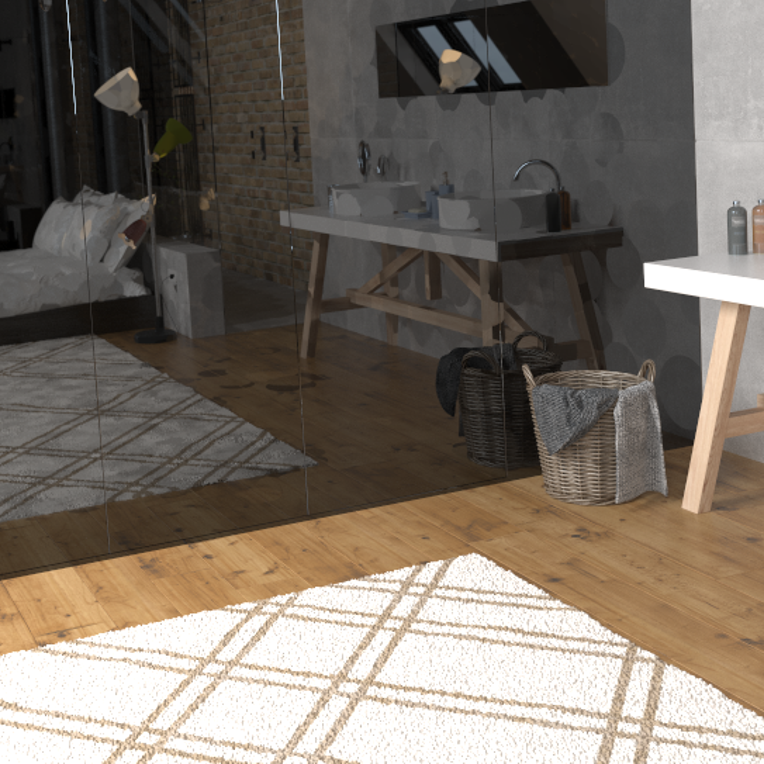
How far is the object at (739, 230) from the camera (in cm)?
392.1
